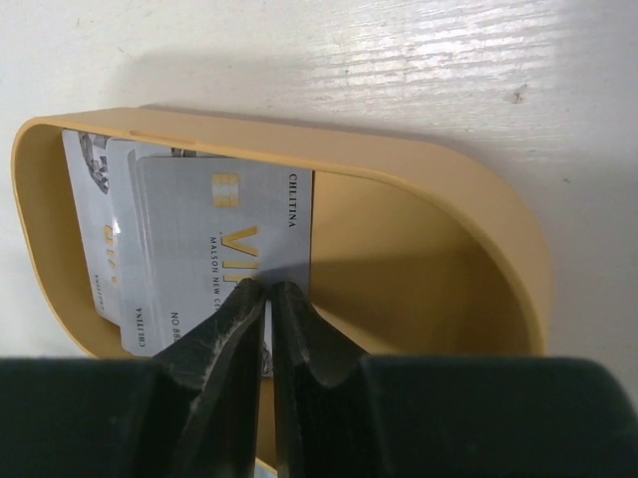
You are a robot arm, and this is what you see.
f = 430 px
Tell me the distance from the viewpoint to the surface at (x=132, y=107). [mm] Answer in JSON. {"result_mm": 175}
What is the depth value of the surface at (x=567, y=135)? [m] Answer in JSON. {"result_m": 0.106}
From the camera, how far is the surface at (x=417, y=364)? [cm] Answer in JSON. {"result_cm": 3.5}
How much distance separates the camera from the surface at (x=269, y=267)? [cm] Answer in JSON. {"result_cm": 14.7}
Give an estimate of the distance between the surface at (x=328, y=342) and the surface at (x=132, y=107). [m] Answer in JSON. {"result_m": 0.142}
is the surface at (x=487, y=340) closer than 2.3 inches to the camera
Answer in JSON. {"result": false}
